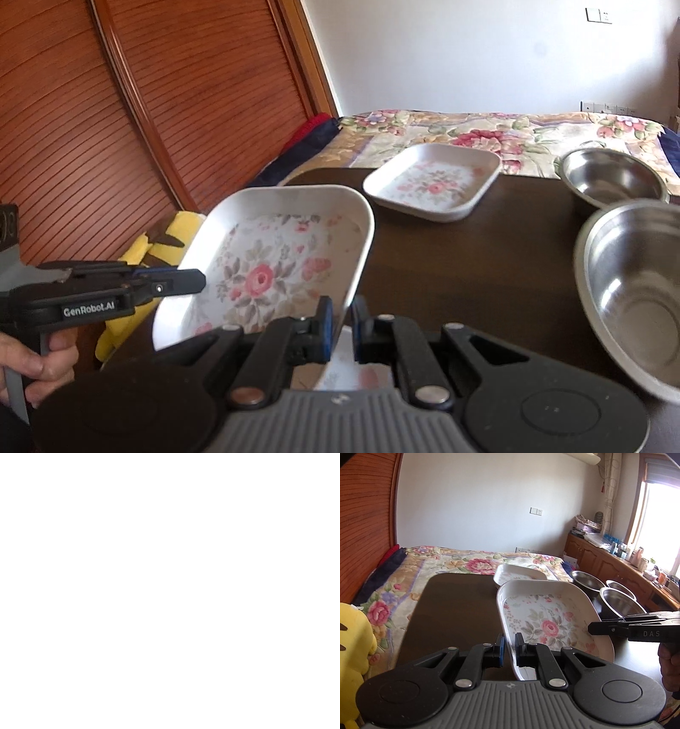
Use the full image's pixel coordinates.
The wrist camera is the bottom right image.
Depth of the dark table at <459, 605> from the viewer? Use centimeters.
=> 31.3 cm from the camera.
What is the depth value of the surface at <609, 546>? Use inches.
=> Approximately 60.3 in.
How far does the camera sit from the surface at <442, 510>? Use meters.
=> 1.580 m from the camera.
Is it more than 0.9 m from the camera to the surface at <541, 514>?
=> Yes
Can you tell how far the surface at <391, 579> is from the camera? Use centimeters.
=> Around 63.3 cm.
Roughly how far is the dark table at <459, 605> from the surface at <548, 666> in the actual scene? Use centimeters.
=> About 27.1 cm.
